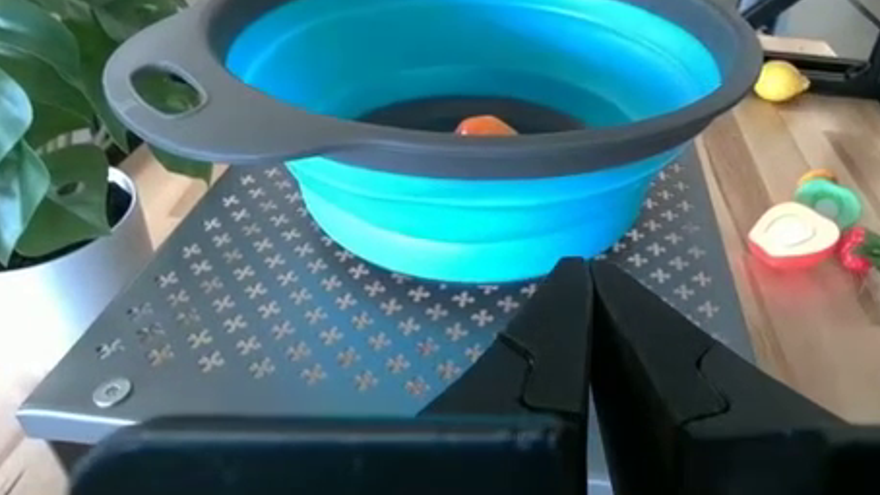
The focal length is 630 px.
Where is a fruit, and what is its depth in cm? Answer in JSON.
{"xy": [791, 239], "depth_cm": 47.7}
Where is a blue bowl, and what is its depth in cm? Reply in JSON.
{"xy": [388, 57], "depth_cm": 30.8}
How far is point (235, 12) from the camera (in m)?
0.238
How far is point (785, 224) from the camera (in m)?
0.487
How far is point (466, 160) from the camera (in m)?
0.162
